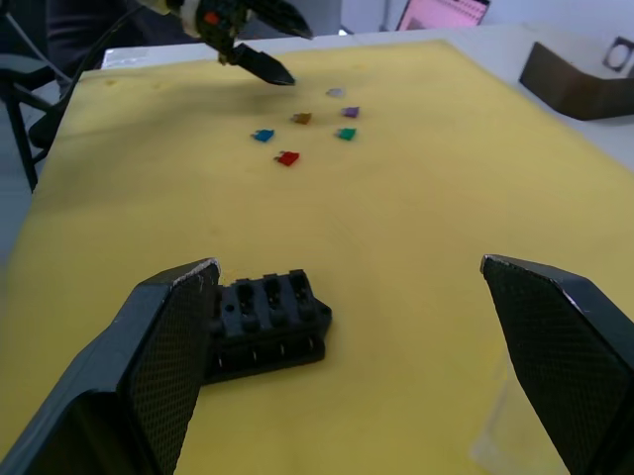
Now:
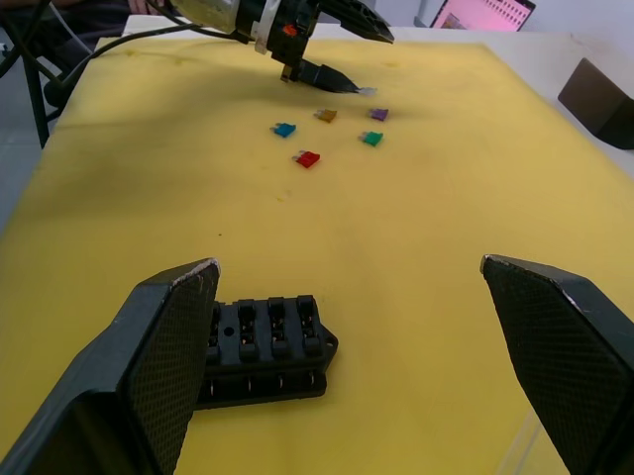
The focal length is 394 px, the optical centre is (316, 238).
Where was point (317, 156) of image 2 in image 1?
[297, 155]
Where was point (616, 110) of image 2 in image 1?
[572, 85]
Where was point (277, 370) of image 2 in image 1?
[278, 338]
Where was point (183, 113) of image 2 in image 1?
[167, 130]
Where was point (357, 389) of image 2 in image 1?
[354, 351]
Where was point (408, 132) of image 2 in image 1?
[380, 124]
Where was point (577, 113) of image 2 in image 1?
[537, 92]
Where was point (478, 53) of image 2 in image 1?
[439, 48]
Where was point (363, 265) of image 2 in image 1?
[348, 245]
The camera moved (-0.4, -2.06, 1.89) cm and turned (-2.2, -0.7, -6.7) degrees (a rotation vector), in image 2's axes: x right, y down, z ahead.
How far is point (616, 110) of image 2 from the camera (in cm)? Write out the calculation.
In image 1: (572, 85)
Lens distortion: small
With the camera's turn undone = (572, 85) rotated by (2.2, 0.7, 6.7) degrees = (600, 98)
Parallax in x = 600 − 616 = -16 px
Pixels from centre = 600 − 316 = 284 px
Depth = (focal length × move right − pixels from centre × move ahead) / parallax = (394 × (-0.4) − 284 × 1.89) / (-16) = (-157.6 − 536.76) / (-16) = -694.36 / (-16) = 43.4 cm
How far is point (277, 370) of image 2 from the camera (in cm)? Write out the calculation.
In image 1: (278, 338)
Lens distortion: small
With the camera's turn undone = (278, 338) rotated by (2.2, 0.7, 6.7) degrees = (273, 317)
Parallax in y = 317 − 370 = -53 px
Pixels from centre = 317 − 238 = 79 px
Depth = (focal length × move down − pixels from centre × move ahead) / parallax = (394 × (-2.06) − 79 × 1.89) / (-53) = (-811.64 − 149.31) / (-53) = -960.95 / (-53) = 18.1 cm
